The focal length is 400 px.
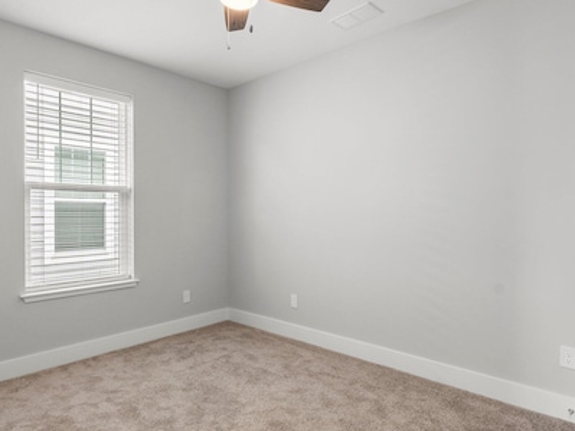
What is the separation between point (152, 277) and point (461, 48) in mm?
3177

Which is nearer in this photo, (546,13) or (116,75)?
(546,13)

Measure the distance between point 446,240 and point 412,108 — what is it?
39.3 inches

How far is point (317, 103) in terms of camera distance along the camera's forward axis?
11.9ft

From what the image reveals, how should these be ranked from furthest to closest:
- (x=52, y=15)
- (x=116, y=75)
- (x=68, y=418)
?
1. (x=116, y=75)
2. (x=52, y=15)
3. (x=68, y=418)

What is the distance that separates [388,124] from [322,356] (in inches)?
77.2

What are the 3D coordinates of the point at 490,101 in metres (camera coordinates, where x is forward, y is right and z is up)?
(2.66, 1.32, 0.74)

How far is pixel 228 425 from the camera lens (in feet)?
7.47

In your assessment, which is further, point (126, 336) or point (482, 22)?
point (126, 336)

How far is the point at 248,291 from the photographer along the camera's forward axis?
4293mm

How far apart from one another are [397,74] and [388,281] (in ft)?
5.26

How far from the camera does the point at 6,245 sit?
288cm

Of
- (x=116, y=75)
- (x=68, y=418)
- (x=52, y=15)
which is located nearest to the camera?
(x=68, y=418)

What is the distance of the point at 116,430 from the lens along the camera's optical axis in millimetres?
2220

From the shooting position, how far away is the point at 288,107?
12.7 feet

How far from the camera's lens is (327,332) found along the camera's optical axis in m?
3.59

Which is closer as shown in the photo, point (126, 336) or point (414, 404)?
point (414, 404)

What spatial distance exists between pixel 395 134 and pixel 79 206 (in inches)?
105

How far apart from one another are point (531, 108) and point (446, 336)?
1591mm

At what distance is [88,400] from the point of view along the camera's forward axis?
2.57 meters

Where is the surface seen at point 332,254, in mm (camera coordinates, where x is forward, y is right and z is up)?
(3569, 391, -342)

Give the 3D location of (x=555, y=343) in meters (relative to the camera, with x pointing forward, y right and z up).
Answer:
(2.42, 1.57, -0.75)

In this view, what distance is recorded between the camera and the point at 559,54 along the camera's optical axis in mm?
2401
